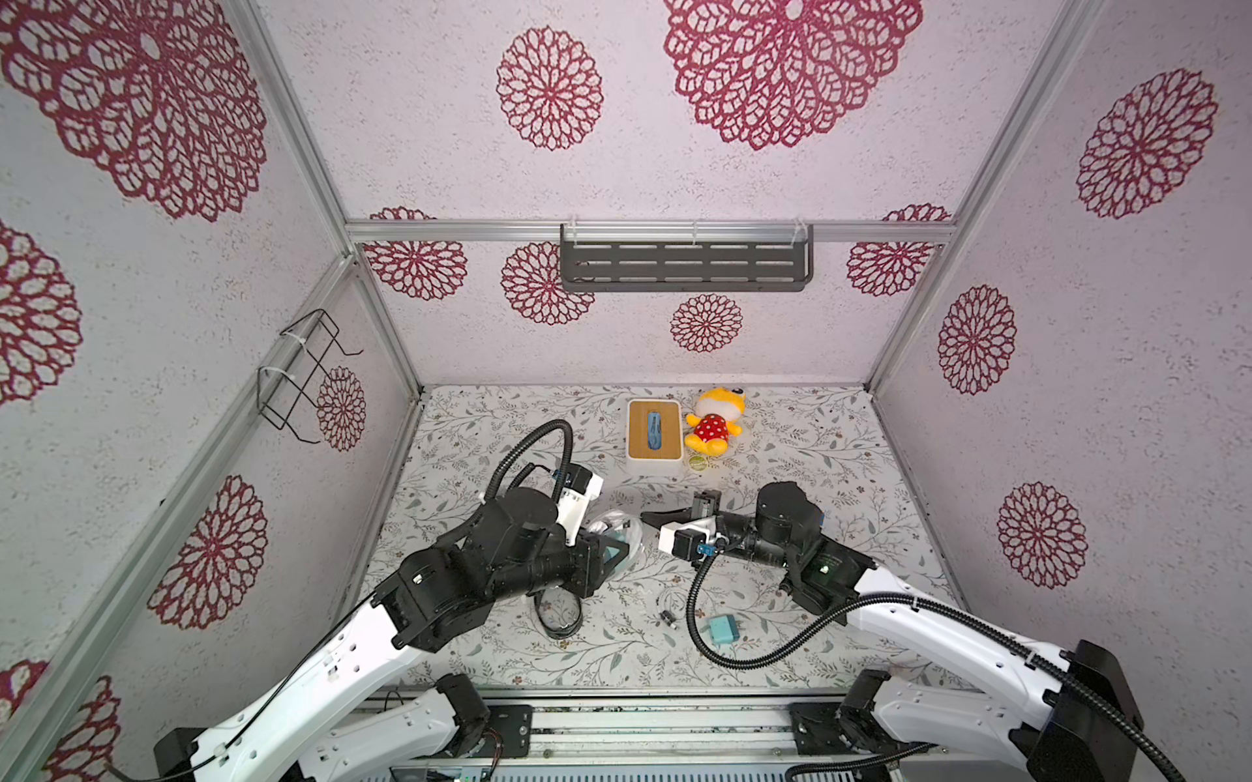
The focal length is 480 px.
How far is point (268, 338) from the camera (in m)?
0.78
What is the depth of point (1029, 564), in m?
0.82
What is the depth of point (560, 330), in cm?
115.1
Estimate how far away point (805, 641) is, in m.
0.52
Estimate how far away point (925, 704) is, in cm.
58.4
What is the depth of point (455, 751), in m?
0.66
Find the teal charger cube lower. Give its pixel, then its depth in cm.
(723, 629), 84.4 cm
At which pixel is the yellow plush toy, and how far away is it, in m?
(711, 422), 1.083 m
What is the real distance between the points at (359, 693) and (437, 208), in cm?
83.1
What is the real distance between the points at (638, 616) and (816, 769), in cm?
35.3
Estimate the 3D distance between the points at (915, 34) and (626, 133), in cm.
45.4
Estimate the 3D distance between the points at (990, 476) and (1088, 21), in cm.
70.0
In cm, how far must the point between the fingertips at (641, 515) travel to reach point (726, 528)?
12.3
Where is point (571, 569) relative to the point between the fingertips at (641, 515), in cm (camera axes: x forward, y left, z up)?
-12.0, 8.6, -4.3
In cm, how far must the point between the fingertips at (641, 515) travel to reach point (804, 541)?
22.2
